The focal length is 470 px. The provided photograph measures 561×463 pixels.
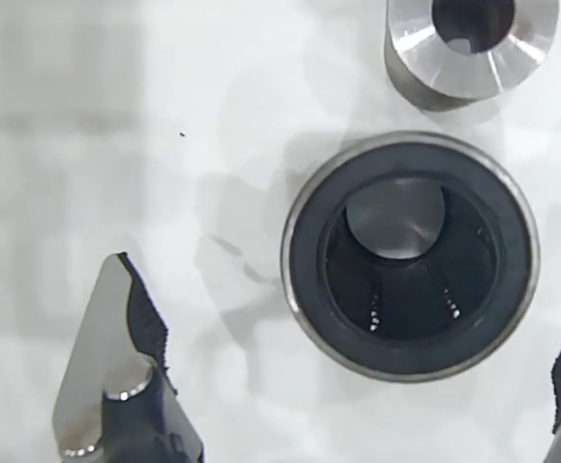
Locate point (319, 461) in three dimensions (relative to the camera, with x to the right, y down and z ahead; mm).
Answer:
(13, 87, 175)

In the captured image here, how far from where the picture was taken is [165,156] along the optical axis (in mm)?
166

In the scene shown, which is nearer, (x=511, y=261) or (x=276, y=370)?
(x=511, y=261)

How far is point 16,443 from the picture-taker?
20.1 centimetres

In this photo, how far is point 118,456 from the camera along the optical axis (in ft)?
0.266

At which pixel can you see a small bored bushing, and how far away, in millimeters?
[471, 13], 102 millimeters

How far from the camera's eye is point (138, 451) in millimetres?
81

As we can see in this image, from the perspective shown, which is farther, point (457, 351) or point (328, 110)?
point (328, 110)

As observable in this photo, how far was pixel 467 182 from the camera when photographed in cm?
9.6

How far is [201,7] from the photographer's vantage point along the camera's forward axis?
0.153 metres

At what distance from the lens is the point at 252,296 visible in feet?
0.552

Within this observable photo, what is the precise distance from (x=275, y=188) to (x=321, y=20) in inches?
2.19

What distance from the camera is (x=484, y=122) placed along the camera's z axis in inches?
5.48

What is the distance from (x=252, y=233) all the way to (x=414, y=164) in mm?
77

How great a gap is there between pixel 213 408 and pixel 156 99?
110mm

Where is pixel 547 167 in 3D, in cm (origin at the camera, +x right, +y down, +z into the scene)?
(8.5, -2.1, 13.7)

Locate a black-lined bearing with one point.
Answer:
(412, 259)

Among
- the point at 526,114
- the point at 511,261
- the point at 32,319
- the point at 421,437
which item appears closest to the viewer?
the point at 511,261
